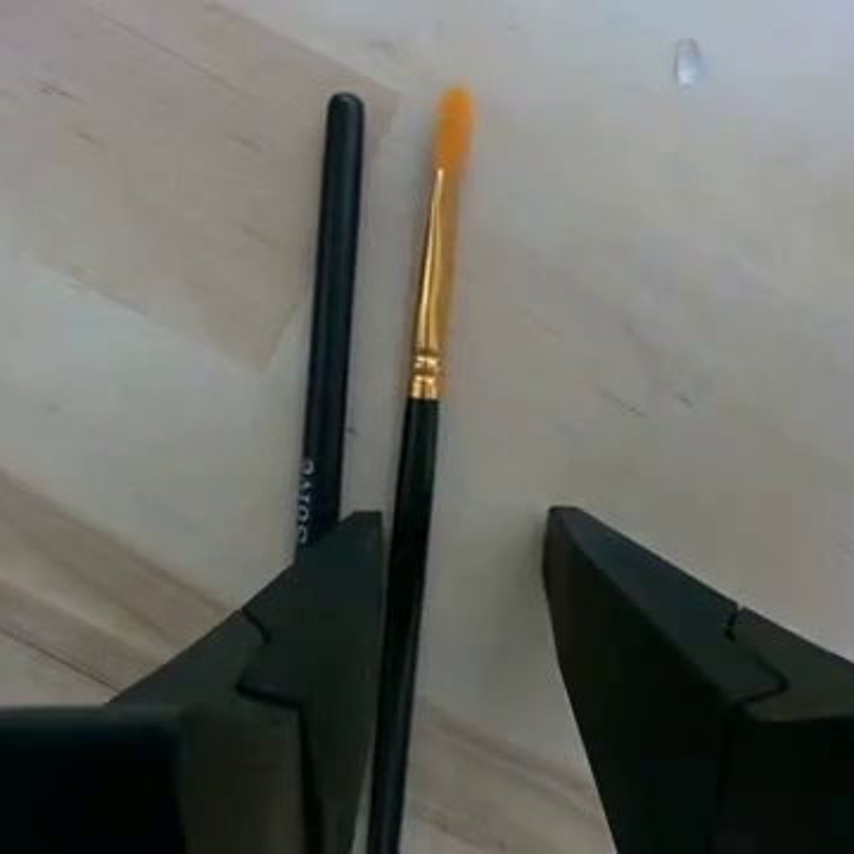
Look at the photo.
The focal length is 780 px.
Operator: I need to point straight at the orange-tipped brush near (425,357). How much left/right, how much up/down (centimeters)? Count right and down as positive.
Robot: [-0.8, -2.7]
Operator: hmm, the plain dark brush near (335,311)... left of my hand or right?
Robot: left
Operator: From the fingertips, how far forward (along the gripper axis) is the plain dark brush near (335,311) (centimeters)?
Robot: 0.9
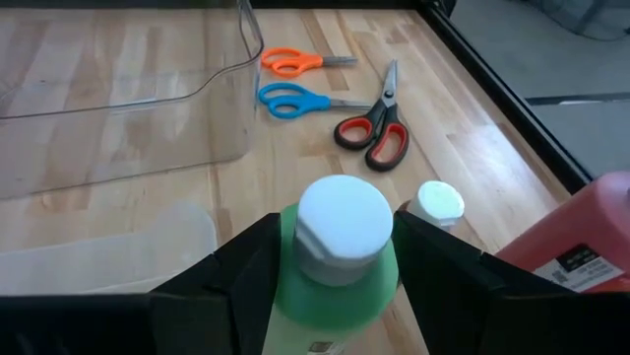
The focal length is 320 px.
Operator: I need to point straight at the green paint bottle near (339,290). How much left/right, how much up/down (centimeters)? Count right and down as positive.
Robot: [-0.3, 1.2]
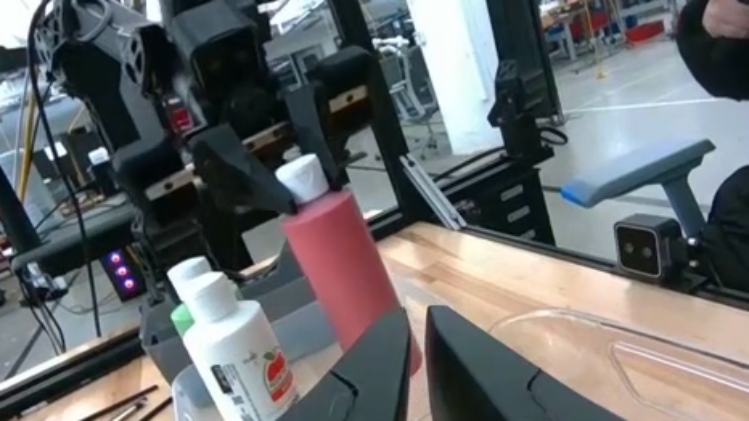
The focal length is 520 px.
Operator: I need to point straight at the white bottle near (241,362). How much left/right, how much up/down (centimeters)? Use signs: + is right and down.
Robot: [-9.1, 13.2]
